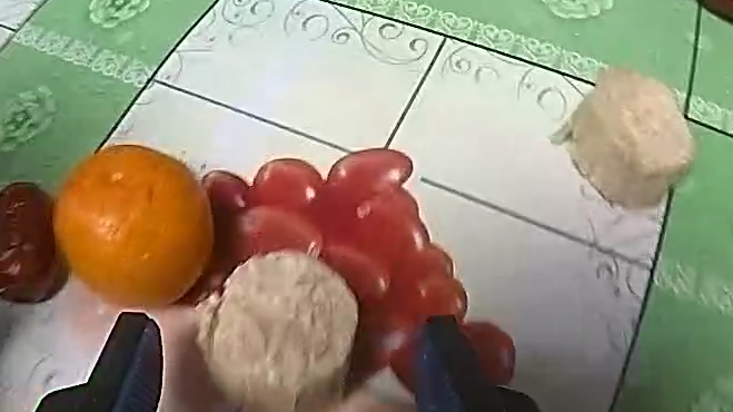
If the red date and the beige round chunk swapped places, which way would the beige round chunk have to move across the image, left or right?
left
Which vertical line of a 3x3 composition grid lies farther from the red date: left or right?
right
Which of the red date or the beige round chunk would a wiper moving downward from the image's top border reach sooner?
the red date
